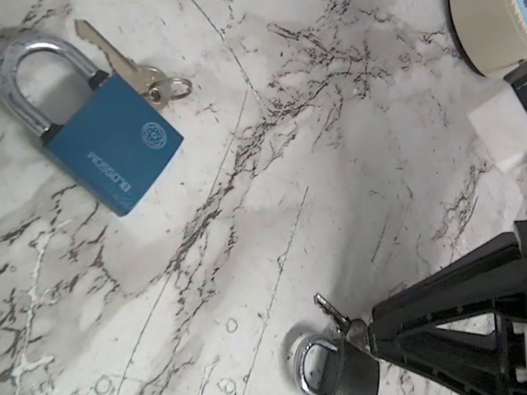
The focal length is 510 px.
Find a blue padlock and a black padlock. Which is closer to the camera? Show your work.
Blue padlock: at (114, 145), depth ≈ 17.8 cm
Black padlock: at (346, 392), depth ≈ 23.4 cm
Comparison: 17.8 < 23.4
Closer: blue padlock
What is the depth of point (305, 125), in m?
0.266
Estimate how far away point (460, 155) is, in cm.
37.0
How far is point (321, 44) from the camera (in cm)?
28.7
